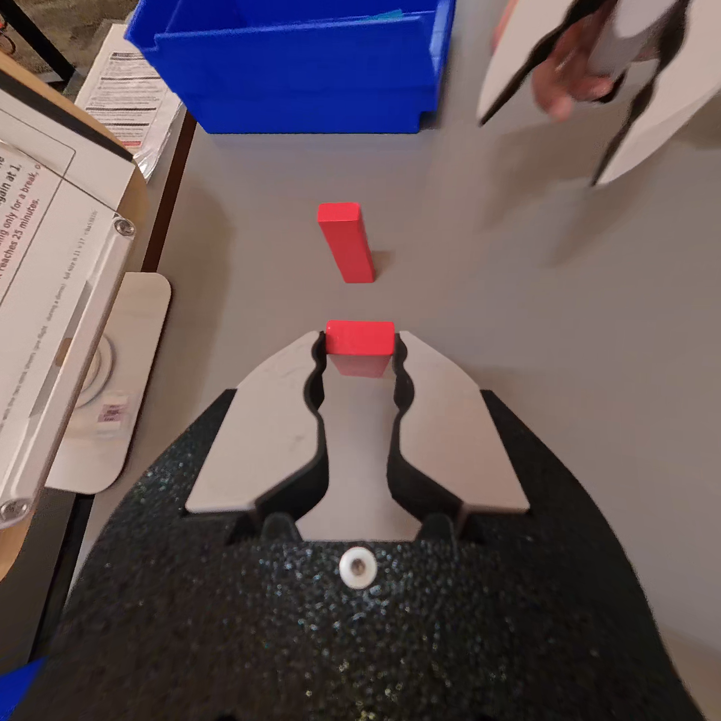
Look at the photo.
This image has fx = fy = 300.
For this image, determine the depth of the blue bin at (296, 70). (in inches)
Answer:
11.2 in
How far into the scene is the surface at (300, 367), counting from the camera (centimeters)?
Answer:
10.2 cm
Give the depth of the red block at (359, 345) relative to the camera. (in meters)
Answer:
0.130 m
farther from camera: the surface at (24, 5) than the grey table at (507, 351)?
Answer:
yes
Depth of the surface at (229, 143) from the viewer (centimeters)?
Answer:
37.4 cm
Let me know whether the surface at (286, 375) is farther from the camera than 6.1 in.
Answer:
no
